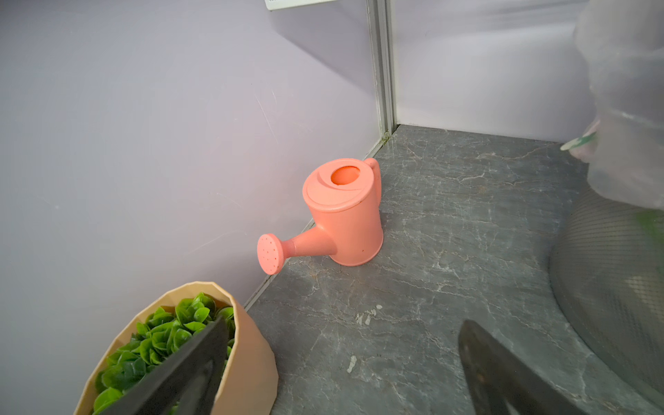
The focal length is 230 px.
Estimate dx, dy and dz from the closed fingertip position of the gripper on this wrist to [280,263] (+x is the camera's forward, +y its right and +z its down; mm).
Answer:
(153, -58, 7)

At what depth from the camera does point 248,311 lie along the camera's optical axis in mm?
345

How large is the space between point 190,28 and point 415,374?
41.9 centimetres

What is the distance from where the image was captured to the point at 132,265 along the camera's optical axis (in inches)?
10.29

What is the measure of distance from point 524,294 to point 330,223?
0.786 ft

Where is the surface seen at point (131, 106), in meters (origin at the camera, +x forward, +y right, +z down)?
(0.228, -0.200, -0.089)

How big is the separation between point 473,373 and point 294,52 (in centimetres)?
40.6

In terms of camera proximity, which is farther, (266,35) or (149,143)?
(266,35)

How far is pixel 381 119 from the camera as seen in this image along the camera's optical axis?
1.967 feet

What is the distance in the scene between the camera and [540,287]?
273 mm

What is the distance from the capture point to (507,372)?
6.8cm

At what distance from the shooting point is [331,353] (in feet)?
0.92

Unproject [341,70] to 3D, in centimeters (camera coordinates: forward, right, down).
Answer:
(45.1, 1.1, -24.3)

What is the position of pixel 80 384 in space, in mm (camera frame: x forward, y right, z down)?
(253, -278, 182)

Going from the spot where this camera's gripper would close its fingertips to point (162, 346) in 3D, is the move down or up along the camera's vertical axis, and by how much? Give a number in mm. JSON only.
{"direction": "down", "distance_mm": 63}

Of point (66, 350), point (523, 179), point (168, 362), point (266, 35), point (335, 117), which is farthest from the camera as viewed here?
point (335, 117)

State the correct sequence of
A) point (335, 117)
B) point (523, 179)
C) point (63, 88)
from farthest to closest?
point (335, 117) > point (523, 179) > point (63, 88)

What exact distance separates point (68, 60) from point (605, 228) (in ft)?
1.51

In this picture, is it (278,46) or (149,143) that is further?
(278,46)

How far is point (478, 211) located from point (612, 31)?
0.898 ft

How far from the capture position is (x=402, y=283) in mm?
316

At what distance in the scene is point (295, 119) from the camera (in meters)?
0.39

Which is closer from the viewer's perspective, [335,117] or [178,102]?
[178,102]

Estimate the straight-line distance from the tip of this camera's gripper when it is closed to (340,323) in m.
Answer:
0.23

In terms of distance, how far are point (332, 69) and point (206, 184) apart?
0.29 m

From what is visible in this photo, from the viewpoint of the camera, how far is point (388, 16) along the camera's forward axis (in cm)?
47.1

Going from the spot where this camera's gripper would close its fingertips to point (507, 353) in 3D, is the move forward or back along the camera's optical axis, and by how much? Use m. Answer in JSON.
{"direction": "back", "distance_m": 0.020}
